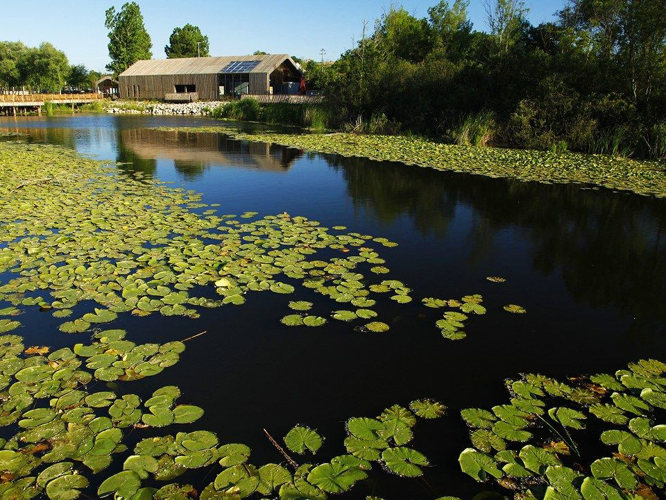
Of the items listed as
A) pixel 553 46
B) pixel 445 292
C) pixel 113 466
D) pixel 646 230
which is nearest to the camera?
pixel 113 466

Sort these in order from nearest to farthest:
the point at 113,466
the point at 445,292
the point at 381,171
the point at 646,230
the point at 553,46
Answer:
the point at 113,466 < the point at 445,292 < the point at 646,230 < the point at 381,171 < the point at 553,46

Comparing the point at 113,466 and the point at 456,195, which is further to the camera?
the point at 456,195

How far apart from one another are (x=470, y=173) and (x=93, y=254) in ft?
26.4

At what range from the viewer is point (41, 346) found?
300cm

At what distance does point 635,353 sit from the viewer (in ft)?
10.8

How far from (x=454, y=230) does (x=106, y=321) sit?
4.47 metres

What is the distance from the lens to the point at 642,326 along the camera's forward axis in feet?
12.2

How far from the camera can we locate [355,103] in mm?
18923

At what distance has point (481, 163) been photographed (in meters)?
11.1

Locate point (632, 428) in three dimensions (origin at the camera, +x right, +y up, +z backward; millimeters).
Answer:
(1614, -959, -2455)

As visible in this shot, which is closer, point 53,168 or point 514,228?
point 514,228

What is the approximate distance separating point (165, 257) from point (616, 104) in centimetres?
1301

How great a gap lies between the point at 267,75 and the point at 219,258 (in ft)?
112

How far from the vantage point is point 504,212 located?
23.5ft

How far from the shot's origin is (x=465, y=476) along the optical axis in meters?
2.15

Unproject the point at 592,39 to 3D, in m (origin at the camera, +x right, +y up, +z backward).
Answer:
(8.44, 6.84, -14.77)

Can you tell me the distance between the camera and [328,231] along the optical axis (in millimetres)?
5765

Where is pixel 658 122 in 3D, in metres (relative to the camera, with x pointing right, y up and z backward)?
(8.58, 3.35, -12.01)

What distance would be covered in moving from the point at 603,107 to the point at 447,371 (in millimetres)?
12820

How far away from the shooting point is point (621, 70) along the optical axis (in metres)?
13.1

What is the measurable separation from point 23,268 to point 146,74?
43819 mm
